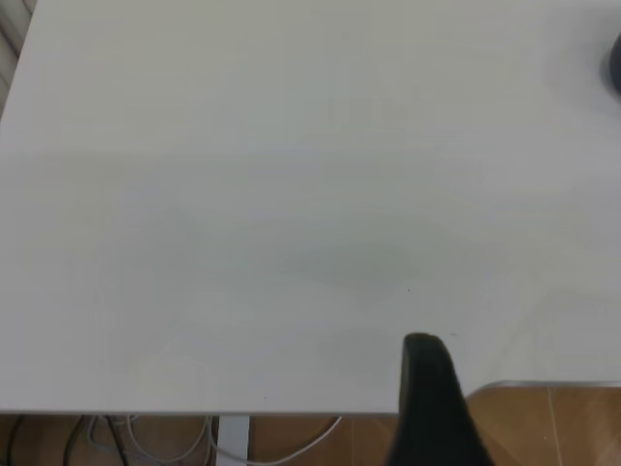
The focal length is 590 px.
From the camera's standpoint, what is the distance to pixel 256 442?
1.309 m

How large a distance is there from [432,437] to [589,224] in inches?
18.86

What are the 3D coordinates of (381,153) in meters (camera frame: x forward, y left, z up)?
(0.553, -0.060, 0.081)

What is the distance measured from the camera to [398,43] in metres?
0.612

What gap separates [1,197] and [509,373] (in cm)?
46.1

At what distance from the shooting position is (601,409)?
1.318 m

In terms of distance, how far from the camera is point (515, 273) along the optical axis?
49.6 cm

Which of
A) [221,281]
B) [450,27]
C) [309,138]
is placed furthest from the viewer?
[450,27]

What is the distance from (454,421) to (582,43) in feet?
2.014

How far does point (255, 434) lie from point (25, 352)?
2.996ft

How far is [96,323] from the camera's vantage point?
485 mm

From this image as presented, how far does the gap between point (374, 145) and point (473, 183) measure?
0.322 ft

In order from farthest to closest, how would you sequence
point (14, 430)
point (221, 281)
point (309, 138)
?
point (14, 430) > point (309, 138) > point (221, 281)

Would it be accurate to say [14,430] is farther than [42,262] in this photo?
Yes

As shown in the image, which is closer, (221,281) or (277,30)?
(221,281)

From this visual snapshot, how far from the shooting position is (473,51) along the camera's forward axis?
60.5 cm

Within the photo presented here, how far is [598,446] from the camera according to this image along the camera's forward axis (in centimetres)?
128.1

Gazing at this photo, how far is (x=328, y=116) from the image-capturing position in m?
0.574

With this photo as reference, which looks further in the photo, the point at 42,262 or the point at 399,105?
the point at 399,105

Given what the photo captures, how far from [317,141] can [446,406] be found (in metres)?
0.481

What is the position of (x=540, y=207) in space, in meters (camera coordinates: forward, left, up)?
(0.524, -0.196, 0.029)

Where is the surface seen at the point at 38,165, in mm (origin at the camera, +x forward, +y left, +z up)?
(556, 258, 69)

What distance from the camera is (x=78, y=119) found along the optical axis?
57.7cm
